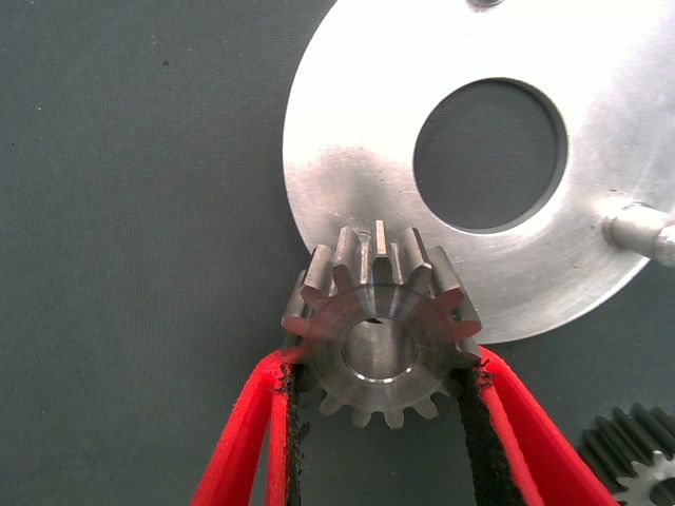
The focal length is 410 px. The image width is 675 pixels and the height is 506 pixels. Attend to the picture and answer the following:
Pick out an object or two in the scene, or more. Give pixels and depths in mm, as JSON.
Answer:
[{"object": "flat silver disc", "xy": [348, 158], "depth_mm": 135}, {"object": "upright silver pin", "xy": [640, 228], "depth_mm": 125}, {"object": "small silver toothed spur gear", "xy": [377, 335], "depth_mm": 87}]

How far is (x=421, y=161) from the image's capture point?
141 mm

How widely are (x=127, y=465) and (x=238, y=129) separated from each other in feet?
0.530

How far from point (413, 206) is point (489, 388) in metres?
0.075

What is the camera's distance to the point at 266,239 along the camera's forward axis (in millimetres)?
151

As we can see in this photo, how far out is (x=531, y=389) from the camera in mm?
166

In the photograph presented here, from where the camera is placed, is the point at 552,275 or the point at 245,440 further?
the point at 552,275

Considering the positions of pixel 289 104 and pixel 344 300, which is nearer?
pixel 344 300

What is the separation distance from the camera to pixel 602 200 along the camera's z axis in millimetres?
136

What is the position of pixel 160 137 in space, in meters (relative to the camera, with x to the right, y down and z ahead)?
(-0.063, -0.043, 0.141)

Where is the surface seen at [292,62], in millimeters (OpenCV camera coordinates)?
(-16, -65, 132)

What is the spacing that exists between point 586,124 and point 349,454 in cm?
15.9

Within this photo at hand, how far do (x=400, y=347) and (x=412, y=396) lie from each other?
0.036 ft

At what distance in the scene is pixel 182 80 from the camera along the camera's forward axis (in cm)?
13.5

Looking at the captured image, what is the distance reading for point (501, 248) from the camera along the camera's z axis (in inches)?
5.62

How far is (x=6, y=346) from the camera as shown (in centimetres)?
16.9

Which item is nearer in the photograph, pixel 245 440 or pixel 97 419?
pixel 245 440

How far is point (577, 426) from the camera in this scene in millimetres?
171
